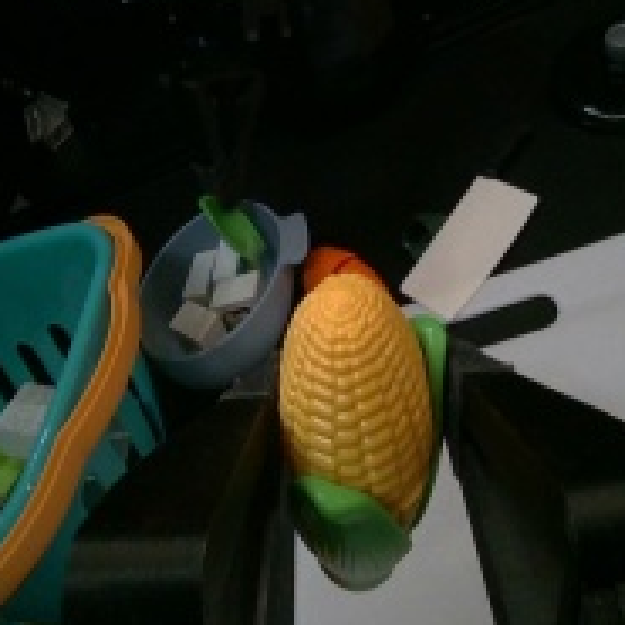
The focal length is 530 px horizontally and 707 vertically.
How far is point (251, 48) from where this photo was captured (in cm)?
33.3

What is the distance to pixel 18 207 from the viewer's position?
2.256ft

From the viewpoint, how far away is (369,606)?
28.5 cm

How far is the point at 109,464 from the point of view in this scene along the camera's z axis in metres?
0.317

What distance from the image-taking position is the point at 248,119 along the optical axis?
355mm

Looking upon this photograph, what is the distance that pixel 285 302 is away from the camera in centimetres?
39.3

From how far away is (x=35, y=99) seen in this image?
2.482ft

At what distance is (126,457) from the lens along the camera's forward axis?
33.4 centimetres

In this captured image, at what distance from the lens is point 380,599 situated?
28.5 cm
